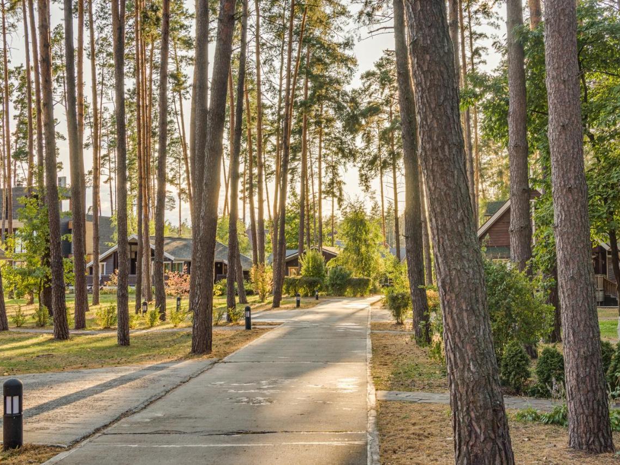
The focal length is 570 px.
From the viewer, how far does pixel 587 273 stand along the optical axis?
641 cm

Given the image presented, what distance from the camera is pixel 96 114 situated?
29001mm

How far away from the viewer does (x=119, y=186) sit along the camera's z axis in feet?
53.3

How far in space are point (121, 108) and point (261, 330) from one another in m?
8.56

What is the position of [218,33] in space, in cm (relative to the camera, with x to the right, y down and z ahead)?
(-222, -486, 1399)

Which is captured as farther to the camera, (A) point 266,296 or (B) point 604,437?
(A) point 266,296

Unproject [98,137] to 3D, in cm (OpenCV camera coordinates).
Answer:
(-1158, -521, 3156)

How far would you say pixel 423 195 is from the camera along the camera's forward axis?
31.6 m

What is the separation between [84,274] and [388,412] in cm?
1448

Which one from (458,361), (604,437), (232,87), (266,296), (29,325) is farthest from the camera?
(266,296)

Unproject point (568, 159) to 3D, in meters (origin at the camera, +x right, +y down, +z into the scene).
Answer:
(3.02, -0.85, 6.63)

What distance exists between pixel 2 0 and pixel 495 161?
4273 cm

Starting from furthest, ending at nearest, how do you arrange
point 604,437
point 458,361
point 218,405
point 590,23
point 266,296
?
point 266,296 > point 590,23 > point 218,405 > point 604,437 > point 458,361

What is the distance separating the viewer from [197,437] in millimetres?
6730

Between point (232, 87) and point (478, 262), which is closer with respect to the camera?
point (478, 262)

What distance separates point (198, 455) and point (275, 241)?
2885cm

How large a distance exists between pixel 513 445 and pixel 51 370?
9.51 metres

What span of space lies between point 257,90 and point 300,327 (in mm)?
15052

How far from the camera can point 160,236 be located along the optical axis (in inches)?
935

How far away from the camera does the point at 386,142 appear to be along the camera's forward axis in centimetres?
3509

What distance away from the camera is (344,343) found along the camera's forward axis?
15.8 meters

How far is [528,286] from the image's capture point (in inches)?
400

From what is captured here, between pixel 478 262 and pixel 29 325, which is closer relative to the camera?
pixel 478 262
